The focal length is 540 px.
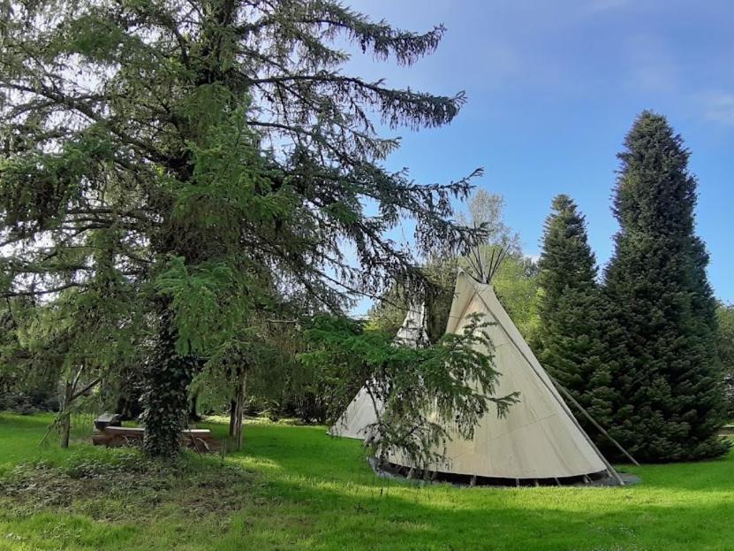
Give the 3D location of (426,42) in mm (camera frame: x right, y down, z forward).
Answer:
(836, -3248, 7514)

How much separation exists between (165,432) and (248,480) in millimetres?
1293

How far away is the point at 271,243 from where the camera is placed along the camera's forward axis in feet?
23.2

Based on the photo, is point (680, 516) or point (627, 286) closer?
point (680, 516)

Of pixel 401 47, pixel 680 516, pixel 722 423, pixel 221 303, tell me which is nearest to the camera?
pixel 221 303

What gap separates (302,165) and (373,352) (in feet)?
8.97

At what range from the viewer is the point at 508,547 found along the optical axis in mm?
4889

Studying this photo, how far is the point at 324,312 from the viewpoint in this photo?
6.50 meters

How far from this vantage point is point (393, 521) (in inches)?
227

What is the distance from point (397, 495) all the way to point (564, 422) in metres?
3.86

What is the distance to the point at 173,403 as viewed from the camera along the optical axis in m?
7.35

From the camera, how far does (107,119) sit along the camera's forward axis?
6534mm

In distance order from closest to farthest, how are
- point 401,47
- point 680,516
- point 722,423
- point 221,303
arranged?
1. point 221,303
2. point 680,516
3. point 401,47
4. point 722,423

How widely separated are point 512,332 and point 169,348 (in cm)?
625

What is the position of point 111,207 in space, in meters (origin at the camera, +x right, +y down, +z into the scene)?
(-3.16, -0.85, 6.97)

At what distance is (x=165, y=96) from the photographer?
23.1 feet

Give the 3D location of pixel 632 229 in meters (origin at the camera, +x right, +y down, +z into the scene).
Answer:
(6.57, -1.14, 12.93)

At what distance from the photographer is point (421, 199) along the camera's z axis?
6982 millimetres

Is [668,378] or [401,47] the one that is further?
[668,378]

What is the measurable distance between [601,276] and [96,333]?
1128 cm

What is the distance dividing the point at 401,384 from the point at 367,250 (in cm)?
265

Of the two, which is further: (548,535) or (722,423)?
(722,423)

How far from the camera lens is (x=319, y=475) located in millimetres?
8842
